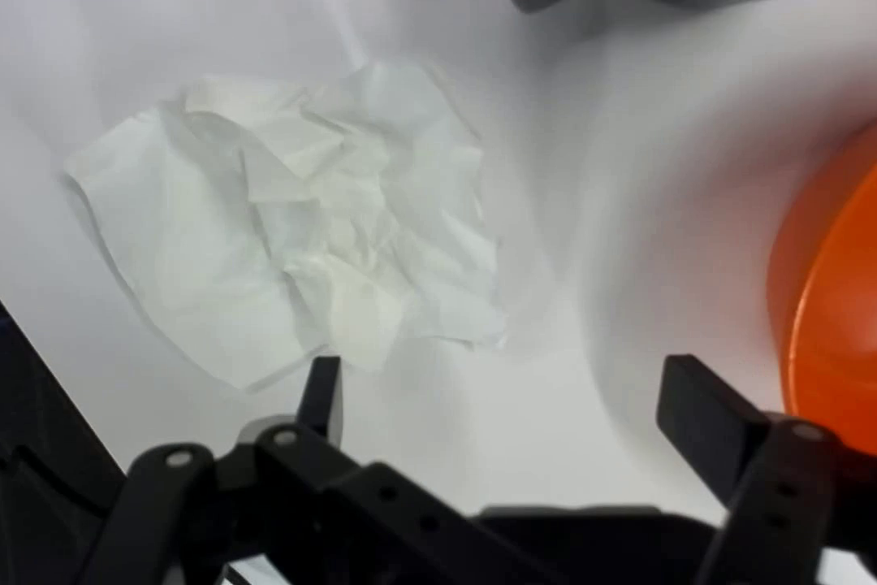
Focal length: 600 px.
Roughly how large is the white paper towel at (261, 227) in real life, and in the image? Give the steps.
Actual size ~ 14.4 cm
Edge pixels: (108, 249), (476, 198)
Size in pixels = sqrt((476 - 108)**2 + (249 - 198)**2) = 372 px
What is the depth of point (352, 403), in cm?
27.8
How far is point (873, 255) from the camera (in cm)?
23.9
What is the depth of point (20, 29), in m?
0.219
